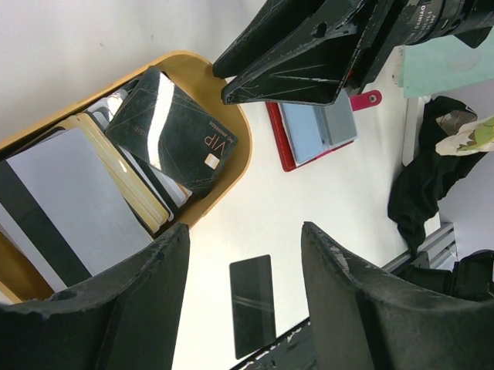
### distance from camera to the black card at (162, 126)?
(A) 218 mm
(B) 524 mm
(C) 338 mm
A

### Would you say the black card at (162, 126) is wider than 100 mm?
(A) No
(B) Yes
A

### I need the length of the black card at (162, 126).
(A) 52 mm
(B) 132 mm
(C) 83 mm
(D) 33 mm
C

